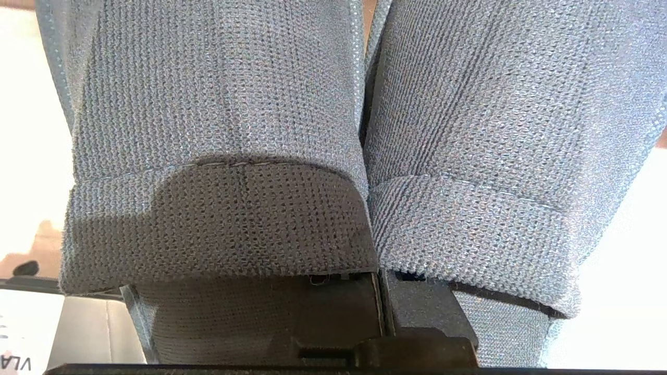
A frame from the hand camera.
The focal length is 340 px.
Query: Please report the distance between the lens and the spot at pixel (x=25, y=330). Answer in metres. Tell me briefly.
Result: Relative to the camera, the spot at pixel (x=25, y=330) sits at a depth of 0.341 meters.
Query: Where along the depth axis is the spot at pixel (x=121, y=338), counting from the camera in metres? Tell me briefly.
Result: Measured from the camera, the spot at pixel (x=121, y=338) is 0.344 meters away.
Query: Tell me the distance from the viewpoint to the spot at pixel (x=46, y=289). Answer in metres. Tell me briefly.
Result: In this image, the depth of the spot at pixel (x=46, y=289) is roughly 0.356 meters.
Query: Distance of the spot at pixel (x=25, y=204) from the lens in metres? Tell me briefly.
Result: The spot at pixel (x=25, y=204) is at a depth of 0.606 meters.
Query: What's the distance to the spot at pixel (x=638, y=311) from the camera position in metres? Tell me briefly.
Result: From where the picture was taken, the spot at pixel (x=638, y=311) is about 0.609 meters away.
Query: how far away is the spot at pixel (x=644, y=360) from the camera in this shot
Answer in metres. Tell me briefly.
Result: Seen from the camera, the spot at pixel (x=644, y=360) lies at a depth of 0.589 meters.
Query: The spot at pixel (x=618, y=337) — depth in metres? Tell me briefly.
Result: Measured from the camera, the spot at pixel (x=618, y=337) is 0.599 meters away.
